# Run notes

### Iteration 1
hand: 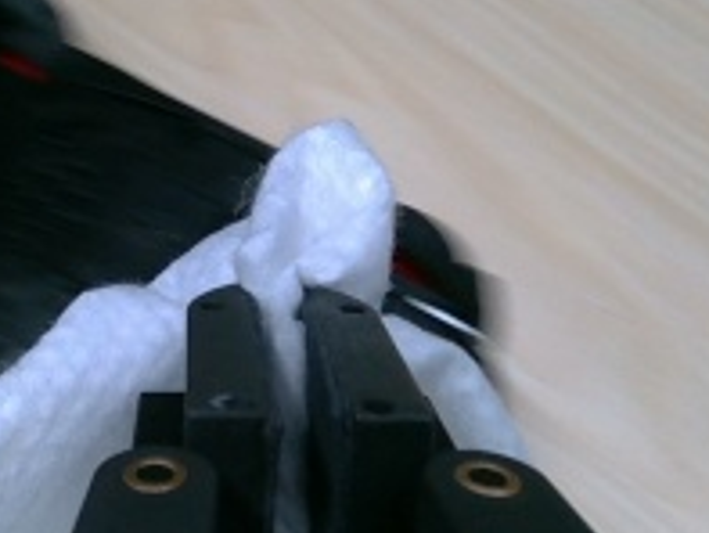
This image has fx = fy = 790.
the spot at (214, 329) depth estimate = 3.4 in
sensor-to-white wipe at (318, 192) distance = 4.1 in
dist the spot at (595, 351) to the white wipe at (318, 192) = 3.5 in

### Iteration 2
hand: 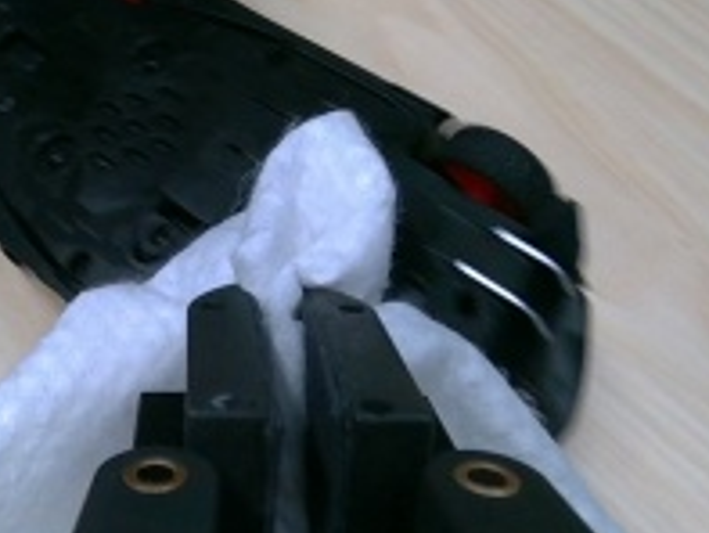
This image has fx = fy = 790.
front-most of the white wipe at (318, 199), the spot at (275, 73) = the white wipe at (318, 199)
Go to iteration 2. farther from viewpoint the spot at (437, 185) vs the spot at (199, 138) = the spot at (199, 138)
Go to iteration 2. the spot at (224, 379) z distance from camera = 2.9 in
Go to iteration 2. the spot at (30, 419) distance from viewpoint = 2.9 in
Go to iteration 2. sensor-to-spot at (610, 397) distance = 6.3 in
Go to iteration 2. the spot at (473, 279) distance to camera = 4.2 in
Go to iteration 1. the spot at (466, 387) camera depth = 4.0 in
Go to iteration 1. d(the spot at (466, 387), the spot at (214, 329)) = 1.4 in
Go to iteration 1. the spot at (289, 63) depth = 8.3 in
